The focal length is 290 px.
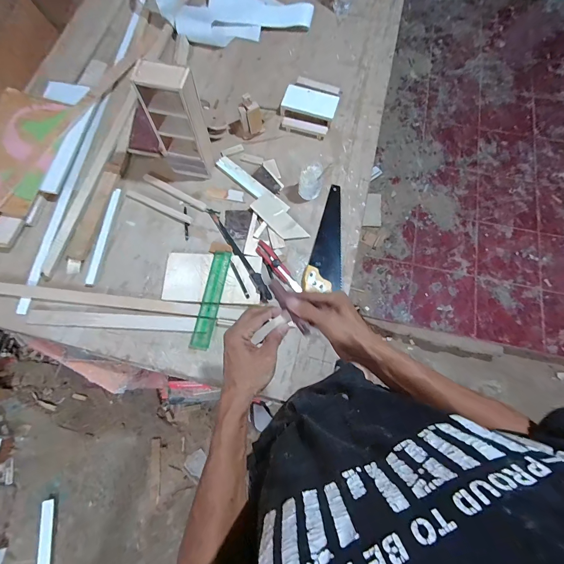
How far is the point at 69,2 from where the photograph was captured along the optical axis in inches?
56.29

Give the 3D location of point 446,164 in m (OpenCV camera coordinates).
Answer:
(0.899, -0.642, 1.599)

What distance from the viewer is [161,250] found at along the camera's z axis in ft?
2.623

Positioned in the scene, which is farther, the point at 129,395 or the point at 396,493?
the point at 129,395

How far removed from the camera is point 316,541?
0.207m

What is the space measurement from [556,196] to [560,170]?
20.2 centimetres

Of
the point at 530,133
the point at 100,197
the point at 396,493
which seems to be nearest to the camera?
the point at 396,493

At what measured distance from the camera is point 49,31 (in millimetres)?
1400

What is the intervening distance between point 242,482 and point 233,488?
0.053 feet

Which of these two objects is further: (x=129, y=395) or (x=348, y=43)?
(x=129, y=395)

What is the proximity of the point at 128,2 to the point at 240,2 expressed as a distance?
1.337ft

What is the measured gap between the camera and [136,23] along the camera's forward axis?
3.441 feet

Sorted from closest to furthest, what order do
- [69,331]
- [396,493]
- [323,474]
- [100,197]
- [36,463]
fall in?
[396,493], [323,474], [69,331], [100,197], [36,463]

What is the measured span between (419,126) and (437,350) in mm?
1269

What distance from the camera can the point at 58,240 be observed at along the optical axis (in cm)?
78.1

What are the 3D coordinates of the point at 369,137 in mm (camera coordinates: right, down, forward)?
(275, -457, 925)

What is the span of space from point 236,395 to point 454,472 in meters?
0.238

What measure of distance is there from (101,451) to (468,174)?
2241 millimetres

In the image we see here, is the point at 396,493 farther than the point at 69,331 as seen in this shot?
No

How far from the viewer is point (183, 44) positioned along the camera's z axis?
99.9cm

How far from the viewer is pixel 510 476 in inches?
8.23

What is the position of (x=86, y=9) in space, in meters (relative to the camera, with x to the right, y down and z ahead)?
(-0.714, -0.991, 1.066)

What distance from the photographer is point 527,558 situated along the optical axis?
0.533 feet
